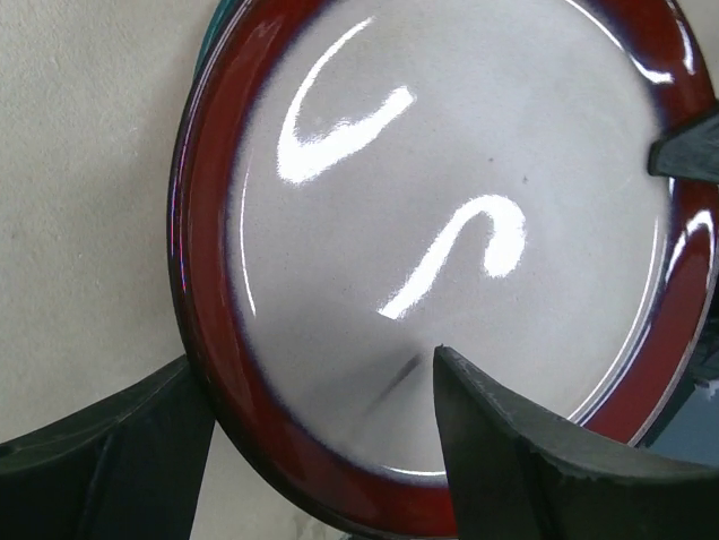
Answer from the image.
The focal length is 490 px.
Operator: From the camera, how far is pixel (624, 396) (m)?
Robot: About 0.196 m
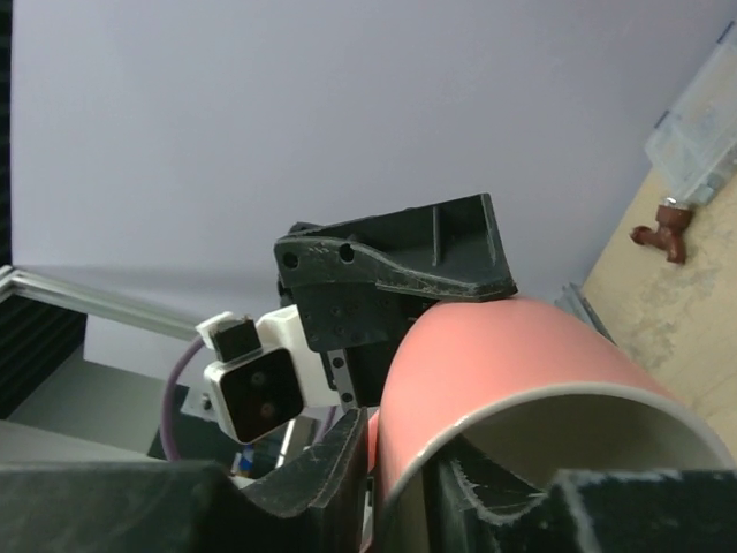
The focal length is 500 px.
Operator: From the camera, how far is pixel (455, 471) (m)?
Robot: About 0.092 m
